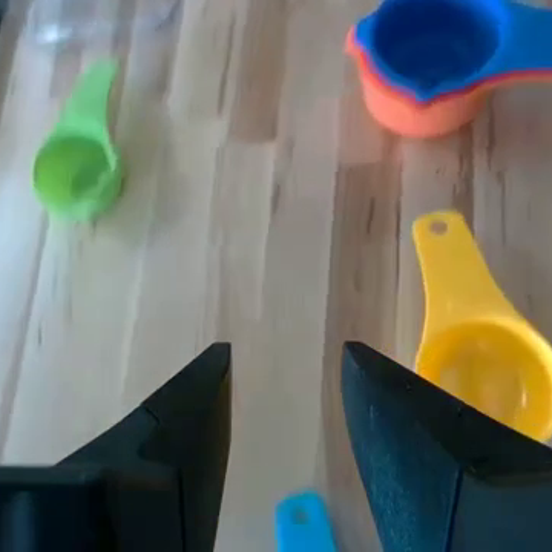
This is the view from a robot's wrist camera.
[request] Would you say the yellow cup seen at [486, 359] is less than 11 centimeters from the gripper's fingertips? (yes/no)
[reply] No
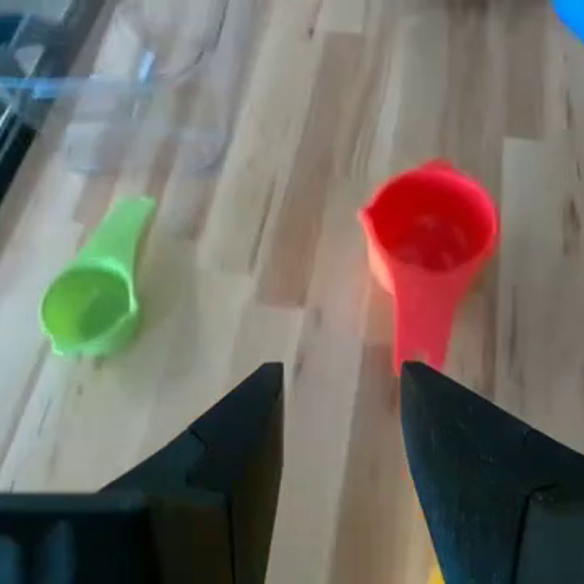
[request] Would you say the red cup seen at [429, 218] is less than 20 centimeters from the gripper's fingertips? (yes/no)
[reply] No
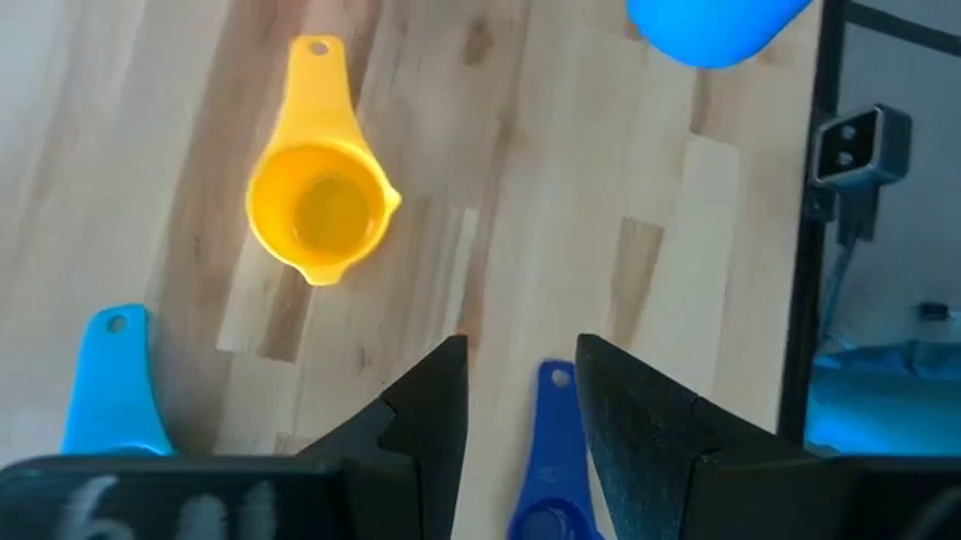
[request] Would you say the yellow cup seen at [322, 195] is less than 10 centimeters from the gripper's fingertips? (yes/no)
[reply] No
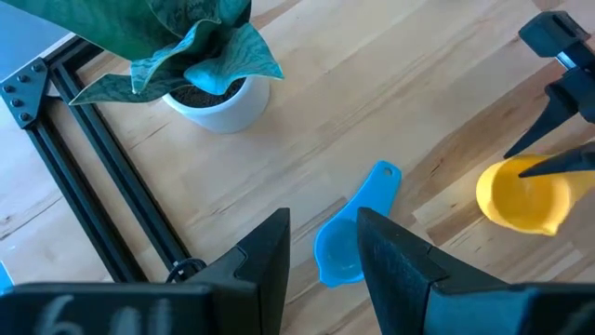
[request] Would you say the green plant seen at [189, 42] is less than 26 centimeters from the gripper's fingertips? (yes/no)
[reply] Yes
